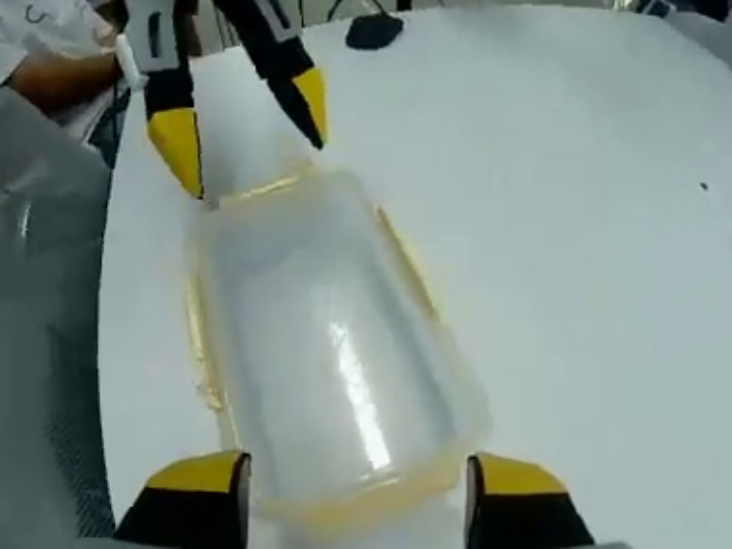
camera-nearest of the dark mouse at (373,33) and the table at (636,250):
table
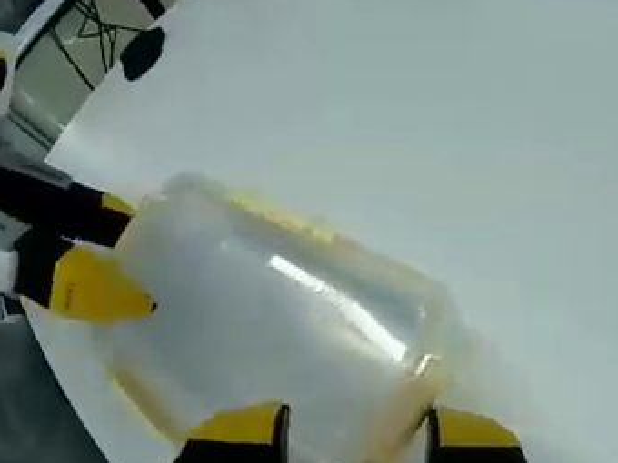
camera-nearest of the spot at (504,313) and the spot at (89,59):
spot at (504,313)
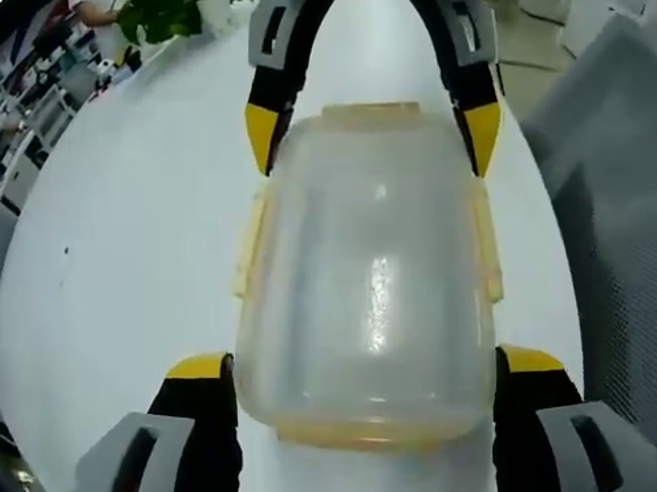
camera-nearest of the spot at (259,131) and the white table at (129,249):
spot at (259,131)
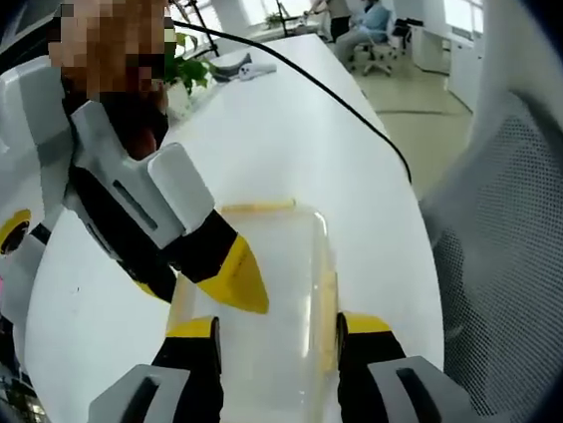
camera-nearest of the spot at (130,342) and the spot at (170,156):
spot at (170,156)
